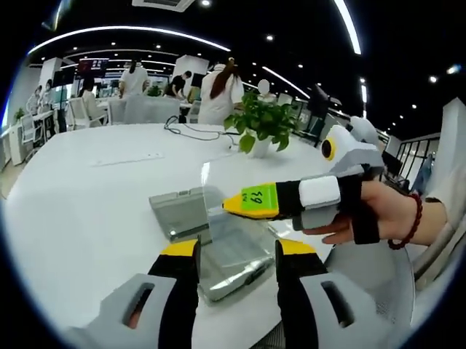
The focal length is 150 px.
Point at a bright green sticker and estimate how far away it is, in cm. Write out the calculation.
Location: (259, 198)
Edges: (257, 185), (259, 209)
Apparent size = sqrt((259 - 257)**2 + (209 - 185)**2) = 24 px
Real size ~ 1.9 cm
Distance = focal length * real size / apparent size = 150 * 1.9 / 24 = 11.9 cm
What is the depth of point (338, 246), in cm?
28.3
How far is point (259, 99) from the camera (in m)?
0.67
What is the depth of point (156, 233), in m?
0.24
